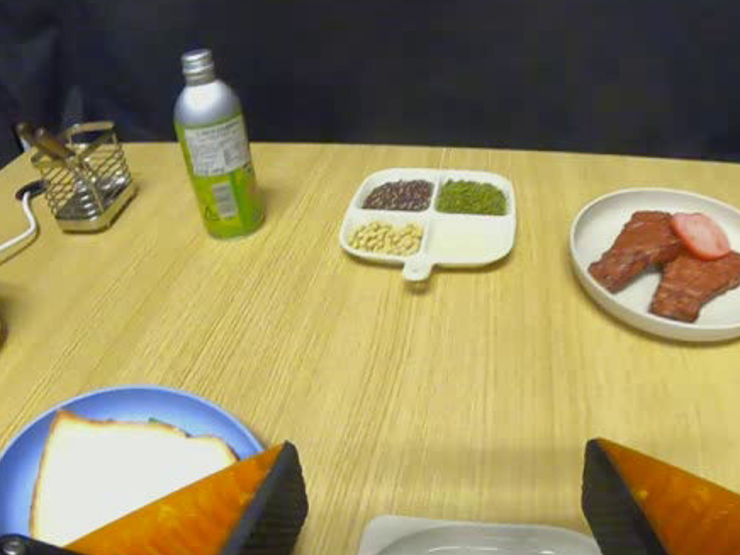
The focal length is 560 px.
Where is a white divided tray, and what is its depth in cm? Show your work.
Position in the image: (464, 238)
Edge pixels: (340, 224), (515, 224)
Apparent size = 515 - 340 = 175 px
Actual size: about 16.2 cm
Distance = focal length * actual size / apparent size = 560 * 16.2 / 175 = 51.8 cm
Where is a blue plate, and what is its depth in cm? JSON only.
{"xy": [131, 404], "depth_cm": 30.7}
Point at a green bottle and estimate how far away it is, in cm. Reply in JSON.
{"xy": [206, 111], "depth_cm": 44.0}
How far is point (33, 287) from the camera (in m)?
0.434
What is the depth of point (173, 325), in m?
0.412
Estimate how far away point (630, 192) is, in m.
0.529
